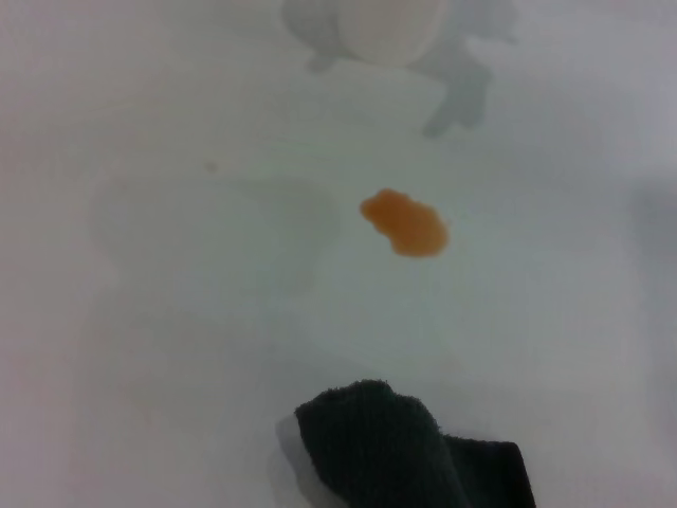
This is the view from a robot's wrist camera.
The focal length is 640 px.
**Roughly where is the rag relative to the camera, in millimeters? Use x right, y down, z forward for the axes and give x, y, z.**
[24, 61, 202]

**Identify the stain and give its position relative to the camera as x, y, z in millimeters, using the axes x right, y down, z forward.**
[34, -16, 295]

